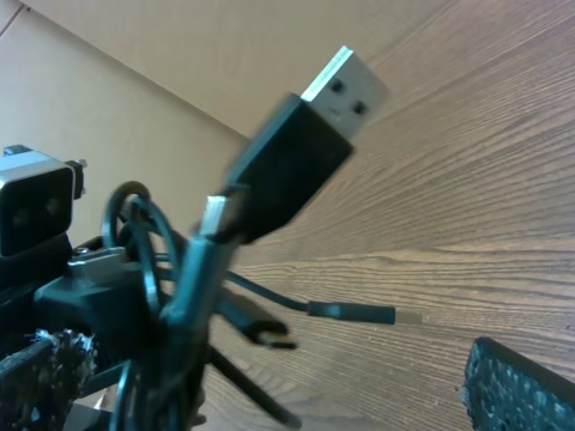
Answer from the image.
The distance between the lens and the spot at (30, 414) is 7.3 cm.
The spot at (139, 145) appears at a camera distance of 101.1 cm.
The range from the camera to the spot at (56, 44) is 94.4 cm.
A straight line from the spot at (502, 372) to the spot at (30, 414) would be 9.5 cm long.
